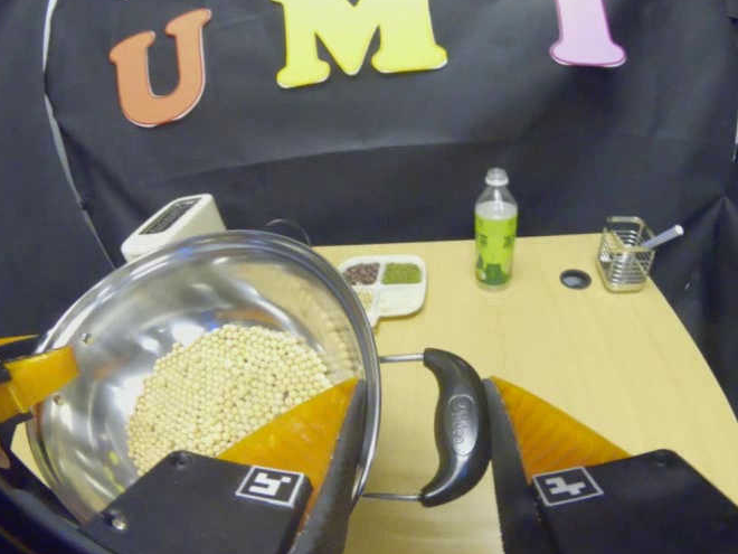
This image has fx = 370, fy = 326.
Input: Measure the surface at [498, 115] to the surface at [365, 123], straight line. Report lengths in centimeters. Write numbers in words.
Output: Twenty-eight centimetres
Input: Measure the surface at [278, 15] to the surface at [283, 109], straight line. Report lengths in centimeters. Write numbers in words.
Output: Twenty-five centimetres
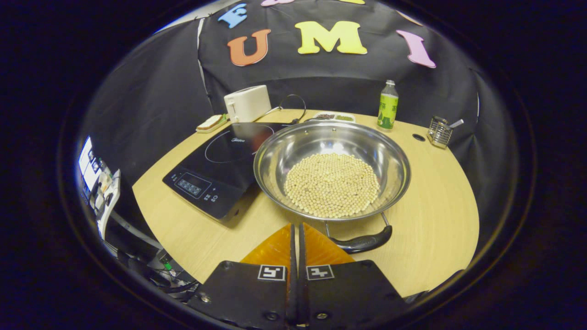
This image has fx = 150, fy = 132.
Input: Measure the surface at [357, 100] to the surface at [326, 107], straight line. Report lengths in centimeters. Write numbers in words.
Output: Seventeen centimetres
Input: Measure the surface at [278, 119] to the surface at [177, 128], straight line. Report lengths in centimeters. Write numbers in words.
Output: Eighty-five centimetres
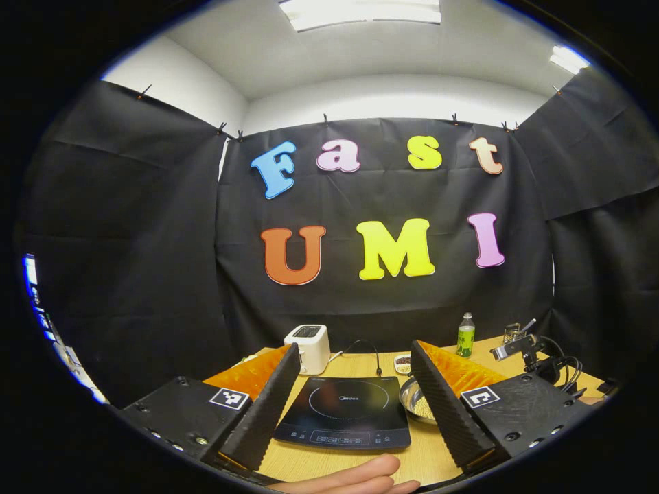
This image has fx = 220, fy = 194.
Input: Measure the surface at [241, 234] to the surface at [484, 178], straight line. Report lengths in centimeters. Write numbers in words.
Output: One hundred thirty-two centimetres
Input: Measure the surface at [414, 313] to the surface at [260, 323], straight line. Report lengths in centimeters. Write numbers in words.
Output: Seventy-four centimetres
